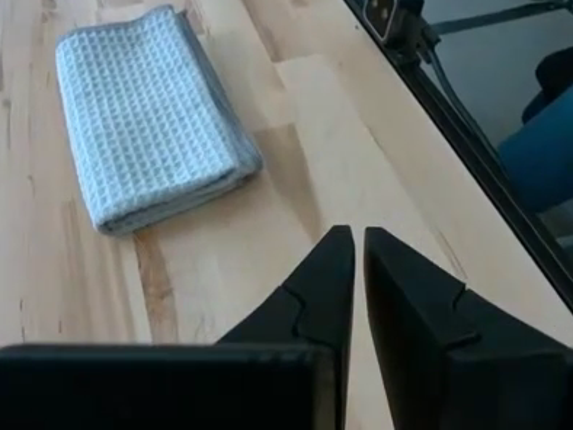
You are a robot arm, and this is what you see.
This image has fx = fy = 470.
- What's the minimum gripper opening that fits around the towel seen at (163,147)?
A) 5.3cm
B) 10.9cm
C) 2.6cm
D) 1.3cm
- B
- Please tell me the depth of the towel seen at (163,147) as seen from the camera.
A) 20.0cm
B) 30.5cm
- B
